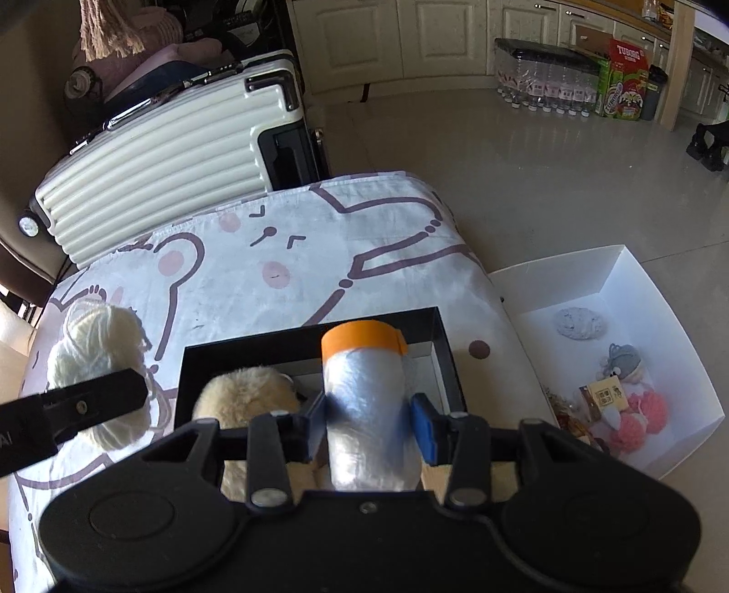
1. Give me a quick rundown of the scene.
A black two-finger gripper is over a black open box, with a clear container with an orange top between its fingers and a fluffy tan item in the box. The box sits on a white cloth with a cartoon print, with a ribbed suitcase behind it and white yarn to the left. To the right is a white open box with small soft items in it, and packs of bottles are on the floor at the back.
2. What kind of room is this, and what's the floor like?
It's a home interior with kitchen-style cabinets at the back and a shiny, pale tiled floor.
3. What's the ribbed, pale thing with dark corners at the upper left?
a hard-shell suitcase
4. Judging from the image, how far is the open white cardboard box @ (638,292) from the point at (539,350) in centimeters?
18.5 cm.
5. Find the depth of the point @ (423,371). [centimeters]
26.2 cm.
